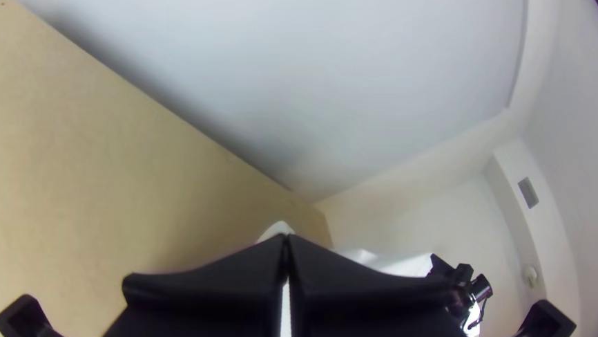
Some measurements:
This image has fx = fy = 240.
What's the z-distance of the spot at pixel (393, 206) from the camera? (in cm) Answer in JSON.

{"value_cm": 175.7}

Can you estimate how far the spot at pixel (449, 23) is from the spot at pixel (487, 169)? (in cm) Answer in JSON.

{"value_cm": 165.6}

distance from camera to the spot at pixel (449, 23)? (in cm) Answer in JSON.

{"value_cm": 52.3}

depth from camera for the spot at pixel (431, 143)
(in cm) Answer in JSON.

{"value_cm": 109.5}

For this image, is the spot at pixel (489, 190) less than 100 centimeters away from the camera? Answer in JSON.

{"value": false}

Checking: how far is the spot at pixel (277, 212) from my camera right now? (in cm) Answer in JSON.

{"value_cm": 61.2}

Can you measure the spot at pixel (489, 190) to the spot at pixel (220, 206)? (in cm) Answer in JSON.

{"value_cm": 222.7}

